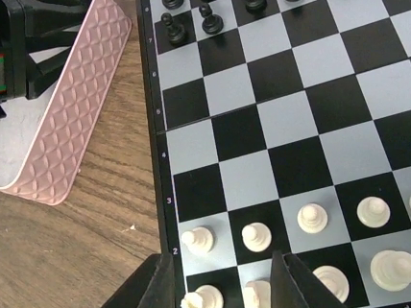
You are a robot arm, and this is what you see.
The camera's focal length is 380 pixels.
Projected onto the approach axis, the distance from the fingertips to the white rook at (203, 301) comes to 7 cm.
